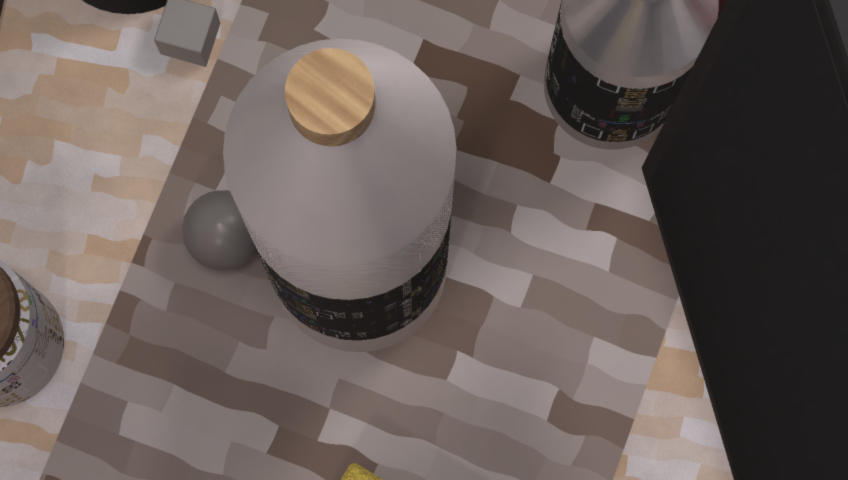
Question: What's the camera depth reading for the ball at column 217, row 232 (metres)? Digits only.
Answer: 0.863

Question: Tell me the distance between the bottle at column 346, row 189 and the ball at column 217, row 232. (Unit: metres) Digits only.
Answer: 0.243

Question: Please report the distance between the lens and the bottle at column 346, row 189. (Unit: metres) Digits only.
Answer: 0.632

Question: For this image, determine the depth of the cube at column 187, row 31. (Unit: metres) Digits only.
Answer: 0.901

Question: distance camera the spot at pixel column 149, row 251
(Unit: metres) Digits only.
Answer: 0.901

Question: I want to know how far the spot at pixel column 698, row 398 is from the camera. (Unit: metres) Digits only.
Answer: 0.889

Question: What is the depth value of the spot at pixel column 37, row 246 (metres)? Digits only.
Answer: 0.904

